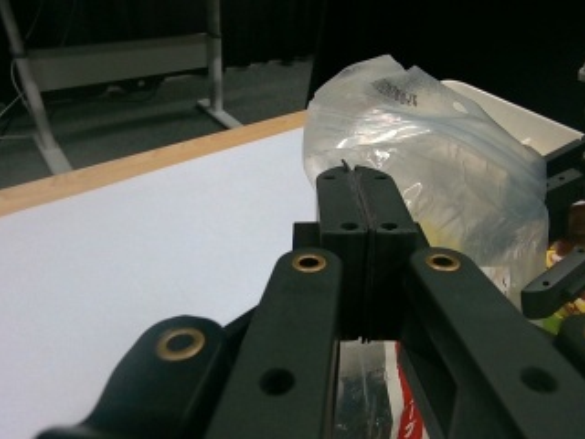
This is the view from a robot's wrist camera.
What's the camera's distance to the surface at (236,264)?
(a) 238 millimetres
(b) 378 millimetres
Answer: (b)
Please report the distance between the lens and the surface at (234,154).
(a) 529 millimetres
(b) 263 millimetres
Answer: (a)
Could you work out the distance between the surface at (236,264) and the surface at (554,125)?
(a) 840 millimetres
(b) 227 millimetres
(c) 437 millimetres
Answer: (c)
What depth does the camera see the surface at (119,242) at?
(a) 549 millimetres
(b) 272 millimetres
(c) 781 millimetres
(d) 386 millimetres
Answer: (d)
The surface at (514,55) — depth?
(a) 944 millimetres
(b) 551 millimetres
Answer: (a)
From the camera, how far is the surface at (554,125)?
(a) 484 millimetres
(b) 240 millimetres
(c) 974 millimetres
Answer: (a)
